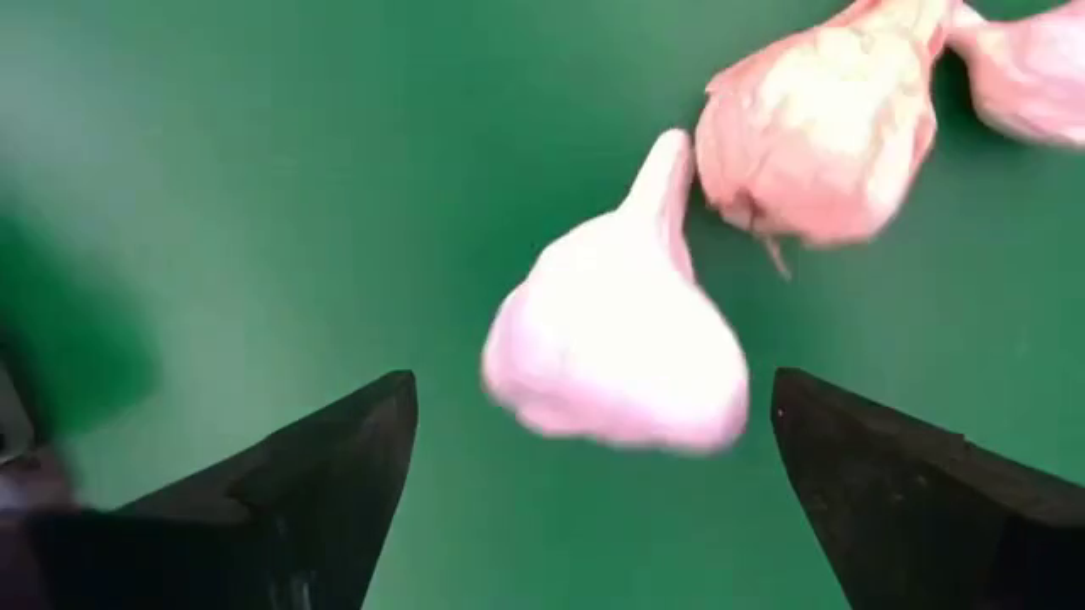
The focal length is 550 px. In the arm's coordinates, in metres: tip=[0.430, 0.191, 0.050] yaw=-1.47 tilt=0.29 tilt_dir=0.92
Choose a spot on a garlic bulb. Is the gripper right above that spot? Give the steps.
Garlic bulb: at (616, 361)
Going straight down, the gripper lands at: (595, 396)
Offset right in the picture: about 0.004 m
Offset up in the picture: about 0.008 m
Picture right, in the arm's axes = (cos(yaw), sin(yaw)) = (cos(-1.47), sin(-1.47)) = (0.101, -0.995)
Picture up, in the arm's axes = (-sin(yaw), cos(yaw)) = (0.995, 0.101)
Move = offset right * picture right + offset up * picture up = 0.004 * (0.101, -0.995) + 0.008 * (0.995, 0.101) = (0.008, -0.003) m
New position = tip + move = (0.430, 0.191) + (0.008, -0.003) = (0.438, 0.188) m
Distance to move = sqrt(0.008^2 + (-0.003)^2) = 0.009 m
Lined up (within 0.02 m)? 0.009 < 0.02, so yes
